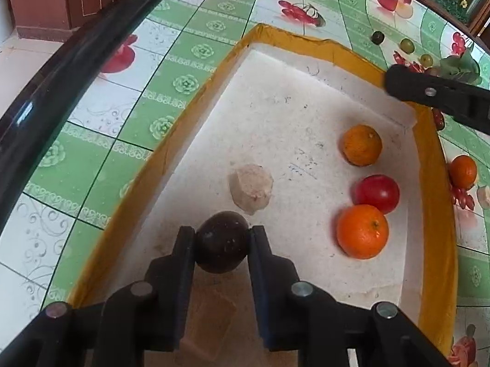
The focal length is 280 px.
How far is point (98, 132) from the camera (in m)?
0.18
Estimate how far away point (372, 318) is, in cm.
6.0
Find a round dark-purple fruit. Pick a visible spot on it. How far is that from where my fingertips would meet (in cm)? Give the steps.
Where the fingertips would meet: pixel (219, 235), depth ≈ 13.1 cm
Round dark-purple fruit: pixel (223, 240), depth ≈ 11.3 cm
Ahead = object depth - fingertip depth = 11.3 - 13.1 = -1.8 cm
Right of the fingertips ≈ 0.2 cm
Down from the fingertips ≈ -0.2 cm
Straight-line distance = √(ahead² + right² + down²) = √((-1.8)² + 0.2² + (-0.2)²) = 1.8 cm
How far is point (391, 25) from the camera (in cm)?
41.1
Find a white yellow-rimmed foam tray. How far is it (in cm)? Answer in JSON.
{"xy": [317, 102], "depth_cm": 23.5}
